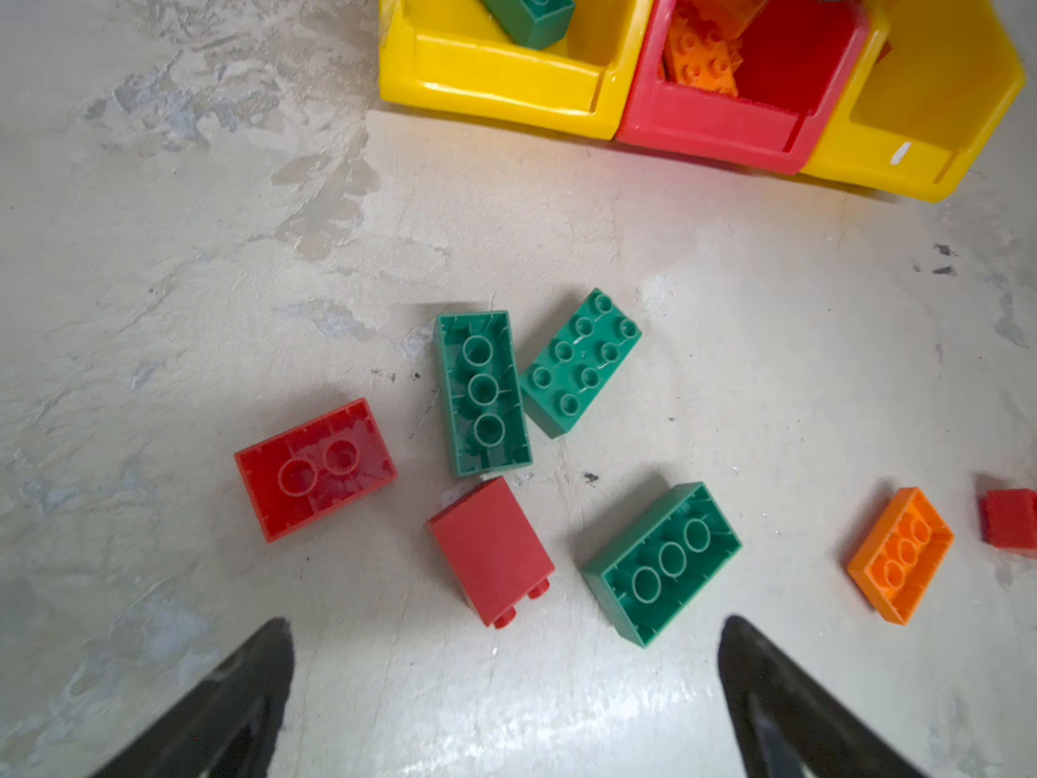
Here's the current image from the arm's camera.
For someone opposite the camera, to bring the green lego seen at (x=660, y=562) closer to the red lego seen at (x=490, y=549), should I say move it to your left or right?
right
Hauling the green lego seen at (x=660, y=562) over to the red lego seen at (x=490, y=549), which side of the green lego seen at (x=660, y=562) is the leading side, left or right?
left
